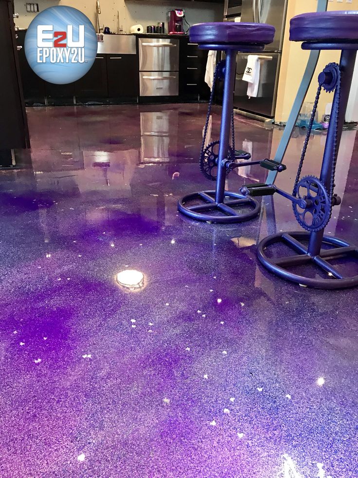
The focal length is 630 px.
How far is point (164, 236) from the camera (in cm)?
281.5
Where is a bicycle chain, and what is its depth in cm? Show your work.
Pixel: (334, 149)
Opposite edges: (311, 229), (331, 63)
Span in the image = √((331 − 311)² + (229 − 63)²) = 167 px
True span ≈ 62.2 cm
Distance from the camera = focal length × true span / span in the image = 630 × 62.2 / 167 = 234.6 cm
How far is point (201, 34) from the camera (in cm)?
275.2
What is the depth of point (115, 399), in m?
1.982
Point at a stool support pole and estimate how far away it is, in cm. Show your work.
Pixel: (225, 121)
Opposite edges: (218, 201), (232, 49)
Span in the image = √((232 − 218)² + (201 − 49)²) = 153 px
True span ≈ 69.9 cm
Distance from the camera = focal length × true span / span in the image = 630 × 69.9 / 153 = 287.8 cm
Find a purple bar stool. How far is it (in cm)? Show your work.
Pixel: (230, 47)
Opposite edges: (217, 222), (233, 23)
Span in the image = √((233 − 217)² + (222 − 23)²) = 200 px
True span ≈ 90.6 cm
Distance from the camera = focal length × true span / span in the image = 630 × 90.6 / 200 = 285.4 cm
